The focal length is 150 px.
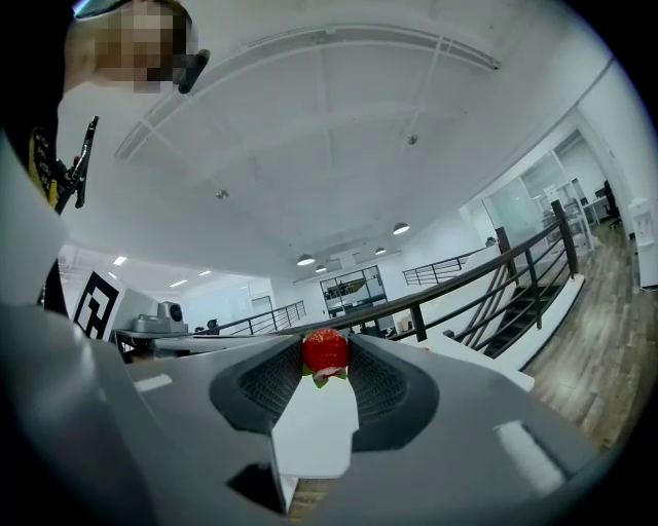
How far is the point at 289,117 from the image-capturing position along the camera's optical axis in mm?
1821

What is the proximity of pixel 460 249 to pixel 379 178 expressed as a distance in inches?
140.09

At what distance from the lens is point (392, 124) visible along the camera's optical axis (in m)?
2.281

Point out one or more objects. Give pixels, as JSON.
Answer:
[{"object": "strawberry", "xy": [326, 350]}]

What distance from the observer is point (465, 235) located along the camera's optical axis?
391.1 cm

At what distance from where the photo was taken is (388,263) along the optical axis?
8761mm

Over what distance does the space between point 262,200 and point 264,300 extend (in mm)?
4112

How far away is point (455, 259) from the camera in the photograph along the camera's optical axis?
4237 millimetres

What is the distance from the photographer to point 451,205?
353.7 centimetres

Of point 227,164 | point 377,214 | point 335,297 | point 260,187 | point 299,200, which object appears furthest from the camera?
point 335,297

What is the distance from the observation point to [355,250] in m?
7.521

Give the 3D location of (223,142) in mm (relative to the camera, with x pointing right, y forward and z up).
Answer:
(-1650, 1804, 1842)

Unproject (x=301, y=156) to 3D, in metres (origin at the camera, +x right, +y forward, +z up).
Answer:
(-0.519, 2.641, 1.980)

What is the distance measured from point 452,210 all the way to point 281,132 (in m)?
4.606

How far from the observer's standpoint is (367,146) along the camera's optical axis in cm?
275.7

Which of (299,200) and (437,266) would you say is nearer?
(299,200)

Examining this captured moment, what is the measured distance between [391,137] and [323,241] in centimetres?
484.2

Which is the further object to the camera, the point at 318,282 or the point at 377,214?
the point at 318,282
